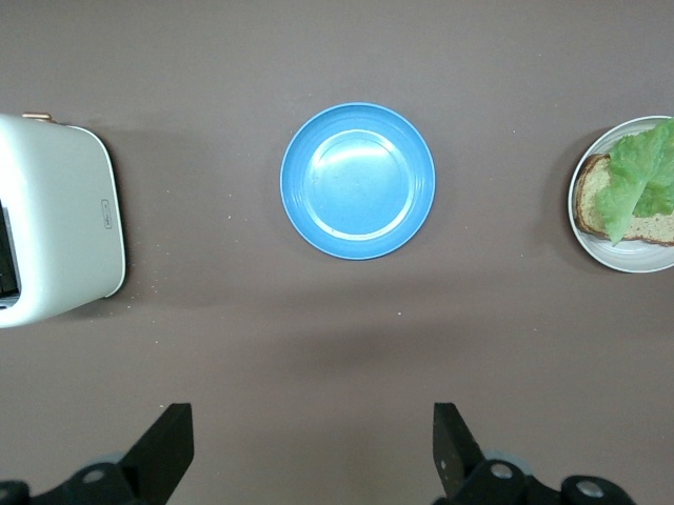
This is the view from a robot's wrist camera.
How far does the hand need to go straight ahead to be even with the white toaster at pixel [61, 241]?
approx. 28.1 cm

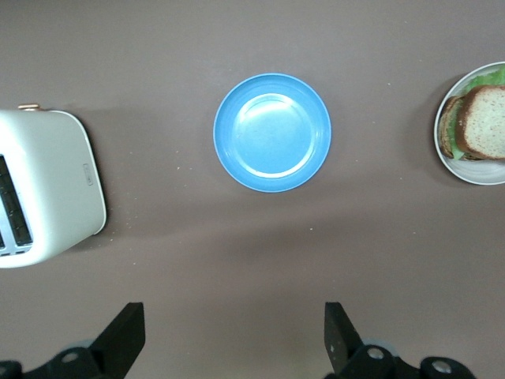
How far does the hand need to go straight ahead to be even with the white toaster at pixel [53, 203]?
approx. 27.5 cm

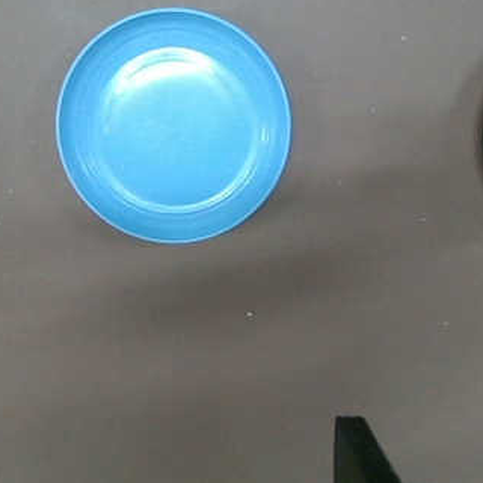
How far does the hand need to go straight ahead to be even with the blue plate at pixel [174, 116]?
approx. 36.0 cm

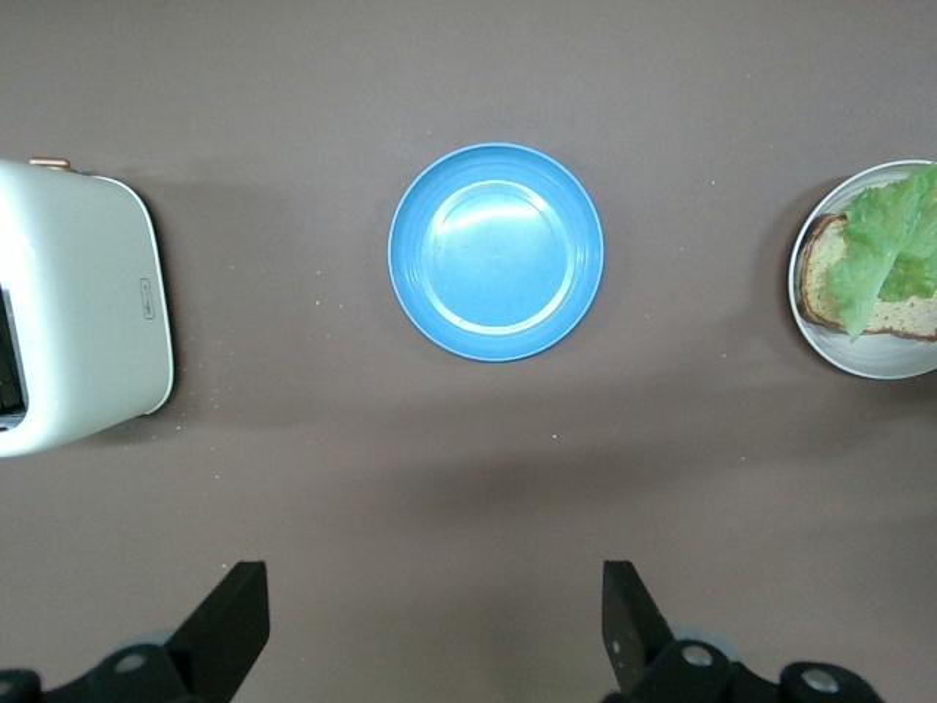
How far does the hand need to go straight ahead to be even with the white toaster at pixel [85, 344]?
approx. 28.2 cm

